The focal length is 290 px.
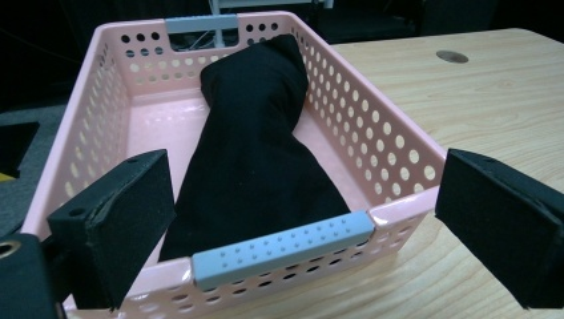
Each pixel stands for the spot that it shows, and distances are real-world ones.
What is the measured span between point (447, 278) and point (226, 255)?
16.8 cm

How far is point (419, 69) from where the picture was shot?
0.437 metres

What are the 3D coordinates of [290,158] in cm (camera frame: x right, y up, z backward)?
(0.6, 0.1, -21.2)

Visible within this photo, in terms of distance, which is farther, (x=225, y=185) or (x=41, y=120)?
(x=41, y=120)

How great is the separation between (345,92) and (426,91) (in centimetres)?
20.3

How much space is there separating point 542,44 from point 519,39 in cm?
3.6

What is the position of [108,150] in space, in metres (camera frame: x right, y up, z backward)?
(-0.141, 0.007, -0.233)

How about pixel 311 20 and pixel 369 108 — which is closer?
pixel 369 108

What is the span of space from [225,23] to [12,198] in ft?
3.772

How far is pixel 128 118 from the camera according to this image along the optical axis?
1.029 feet

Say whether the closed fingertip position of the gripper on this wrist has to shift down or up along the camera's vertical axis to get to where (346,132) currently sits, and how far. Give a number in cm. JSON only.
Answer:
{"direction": "up", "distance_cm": 2.7}

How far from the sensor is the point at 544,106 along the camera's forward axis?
1.225 ft

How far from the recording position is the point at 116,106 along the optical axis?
10.93 inches

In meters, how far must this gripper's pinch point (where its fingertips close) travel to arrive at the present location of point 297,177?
0.095

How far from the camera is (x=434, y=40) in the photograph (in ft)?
1.725

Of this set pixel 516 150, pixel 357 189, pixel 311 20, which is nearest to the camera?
pixel 357 189

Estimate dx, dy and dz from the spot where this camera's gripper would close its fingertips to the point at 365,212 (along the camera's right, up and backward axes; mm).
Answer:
(28, -22, -22)

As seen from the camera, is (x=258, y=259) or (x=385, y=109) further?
(x=385, y=109)

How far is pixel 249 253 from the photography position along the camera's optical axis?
117 millimetres

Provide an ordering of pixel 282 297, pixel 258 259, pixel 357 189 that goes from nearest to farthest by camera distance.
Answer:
pixel 258 259, pixel 282 297, pixel 357 189

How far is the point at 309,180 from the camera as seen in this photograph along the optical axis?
21.2cm

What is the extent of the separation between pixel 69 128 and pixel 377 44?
0.477m

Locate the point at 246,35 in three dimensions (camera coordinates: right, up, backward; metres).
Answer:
(-0.042, 0.148, -0.343)

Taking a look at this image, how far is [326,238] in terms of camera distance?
12.3cm

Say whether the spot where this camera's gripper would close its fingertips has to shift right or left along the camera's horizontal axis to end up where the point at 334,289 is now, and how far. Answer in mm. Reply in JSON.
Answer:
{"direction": "right", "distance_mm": 25}

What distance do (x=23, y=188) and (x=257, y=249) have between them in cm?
131.1

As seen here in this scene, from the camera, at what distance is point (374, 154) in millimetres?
223
